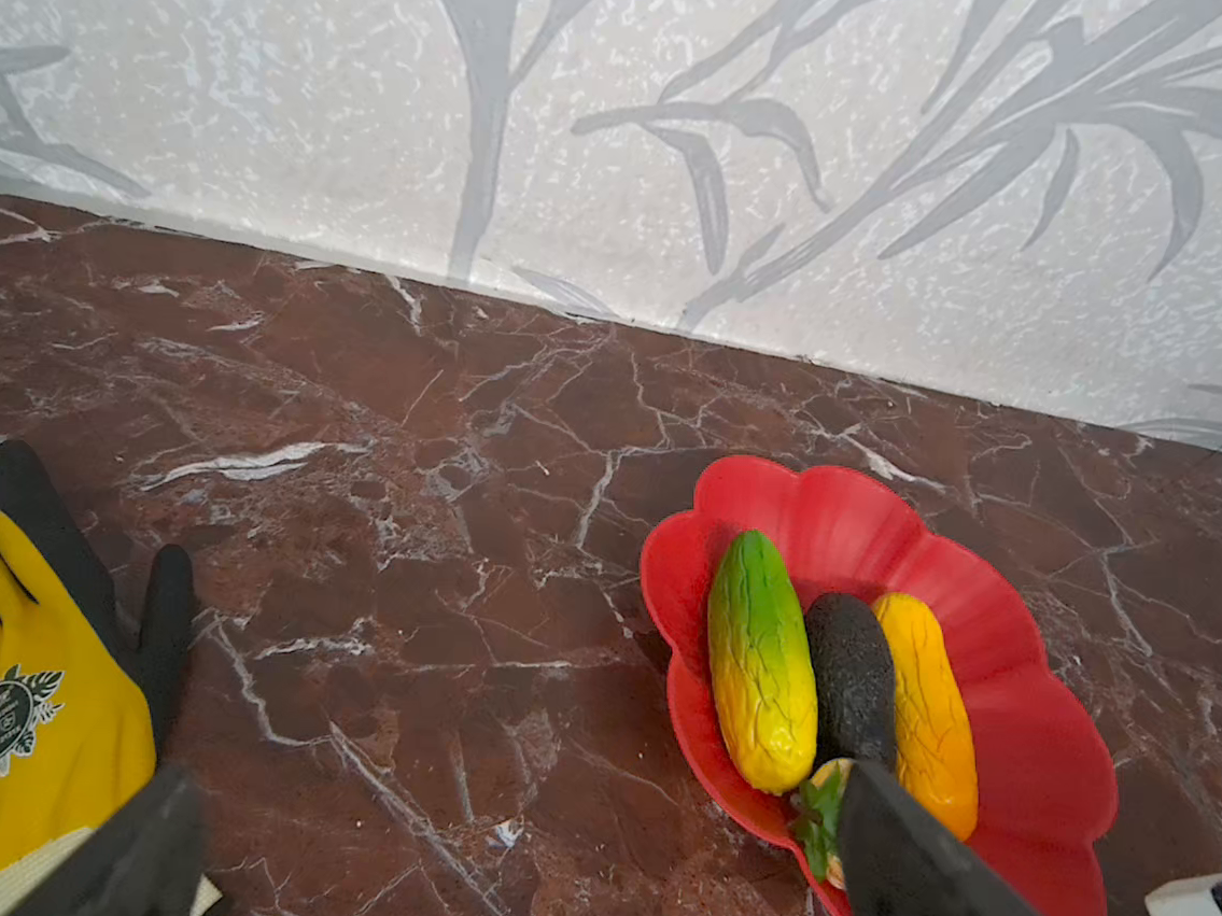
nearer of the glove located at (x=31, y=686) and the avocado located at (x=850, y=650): glove
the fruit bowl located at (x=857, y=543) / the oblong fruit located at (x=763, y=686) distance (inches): 6
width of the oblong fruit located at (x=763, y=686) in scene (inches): 2
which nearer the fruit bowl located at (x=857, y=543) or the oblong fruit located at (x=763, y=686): oblong fruit
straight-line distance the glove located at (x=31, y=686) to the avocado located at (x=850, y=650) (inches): 15
